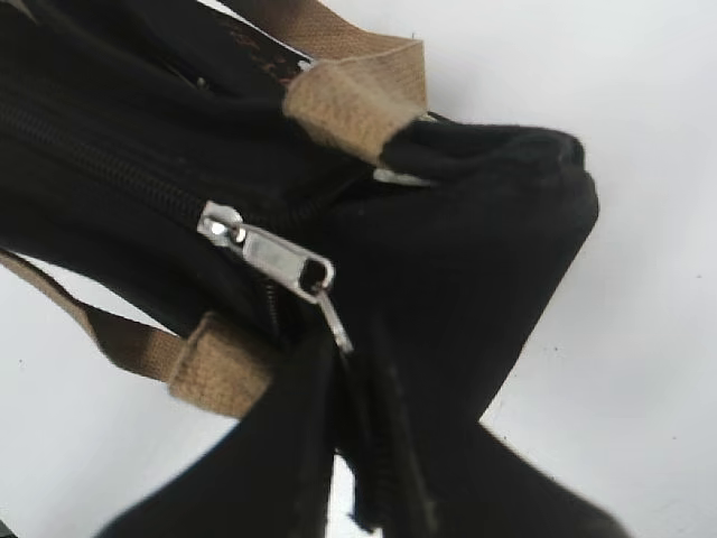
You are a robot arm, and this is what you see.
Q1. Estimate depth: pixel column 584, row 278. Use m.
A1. 0.282 m.

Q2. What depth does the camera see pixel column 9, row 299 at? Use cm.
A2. 38.3 cm.

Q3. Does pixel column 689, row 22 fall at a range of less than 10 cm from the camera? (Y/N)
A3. N.

